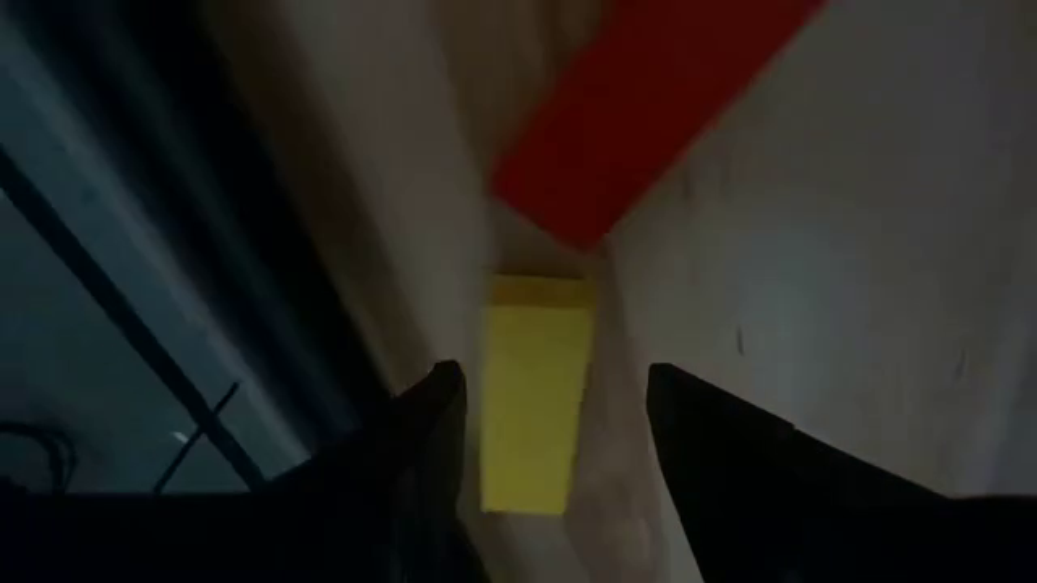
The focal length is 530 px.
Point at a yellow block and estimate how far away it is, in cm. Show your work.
Location: (532, 394)
Opposite edges: (484, 392), (582, 398)
Span in the image = sqrt((582 - 484)^2 + (398 - 392)^2) = 98 px
True span: about 2.3 cm
Depth = focal length * true span / span in the image = 530 * 2.3 / 98 = 12.4 cm
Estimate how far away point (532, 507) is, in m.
0.142
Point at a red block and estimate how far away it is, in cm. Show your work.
Location: (640, 101)
Opposite edges: (593, 36), (699, 134)
Span in the image = sqrt((699 - 593)^2 + (134 - 36)^2) = 144 px
True span: about 2.4 cm
Depth = focal length * true span / span in the image = 530 * 2.4 / 144 = 8.8 cm
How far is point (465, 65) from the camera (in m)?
0.099
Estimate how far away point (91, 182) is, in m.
0.095
